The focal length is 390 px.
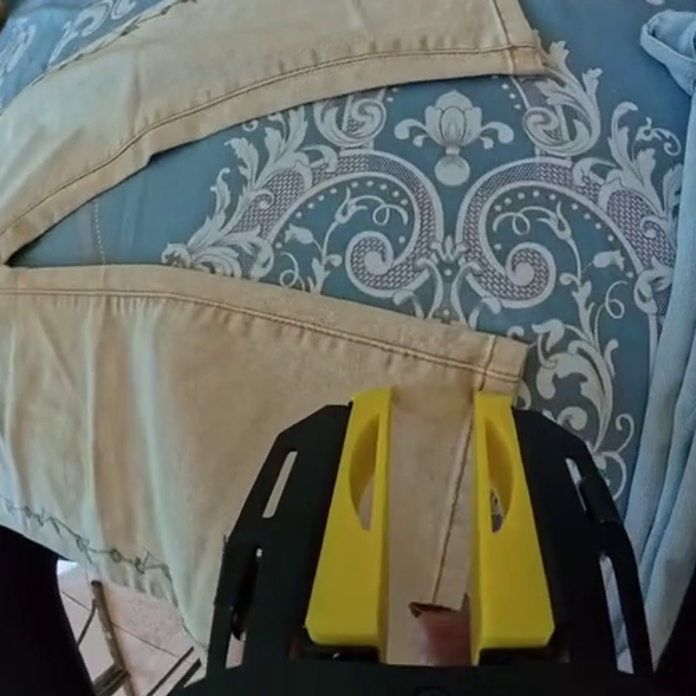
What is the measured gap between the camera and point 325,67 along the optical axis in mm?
228

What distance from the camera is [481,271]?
7.86 inches

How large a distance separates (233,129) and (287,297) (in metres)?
0.136

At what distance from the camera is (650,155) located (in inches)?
6.77

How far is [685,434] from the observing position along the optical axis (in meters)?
0.144

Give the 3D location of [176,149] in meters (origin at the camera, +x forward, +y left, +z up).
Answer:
(0.273, 0.135, 0.152)

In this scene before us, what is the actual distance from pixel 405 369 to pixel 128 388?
20.1 centimetres

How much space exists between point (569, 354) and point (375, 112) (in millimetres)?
185

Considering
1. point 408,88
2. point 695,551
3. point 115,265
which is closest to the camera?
point 695,551

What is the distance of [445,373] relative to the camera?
0.660 ft

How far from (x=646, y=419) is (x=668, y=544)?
0.226 feet

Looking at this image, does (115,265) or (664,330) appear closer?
(664,330)

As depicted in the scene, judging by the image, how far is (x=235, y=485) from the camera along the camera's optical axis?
23.3 cm

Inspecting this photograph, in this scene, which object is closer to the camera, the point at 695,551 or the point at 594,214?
the point at 695,551

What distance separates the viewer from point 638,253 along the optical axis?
6.84 inches

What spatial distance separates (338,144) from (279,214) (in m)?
0.056

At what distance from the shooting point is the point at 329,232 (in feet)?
0.748

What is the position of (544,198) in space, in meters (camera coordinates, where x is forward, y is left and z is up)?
(0.192, -0.104, 0.087)

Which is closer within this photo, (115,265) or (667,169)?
(667,169)

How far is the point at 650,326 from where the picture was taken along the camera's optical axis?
170 mm

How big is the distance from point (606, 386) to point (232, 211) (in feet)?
0.822

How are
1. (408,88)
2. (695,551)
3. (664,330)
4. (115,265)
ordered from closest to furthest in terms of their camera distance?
1. (695,551)
2. (664,330)
3. (408,88)
4. (115,265)

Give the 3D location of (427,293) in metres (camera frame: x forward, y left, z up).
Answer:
(0.209, -0.042, 0.030)
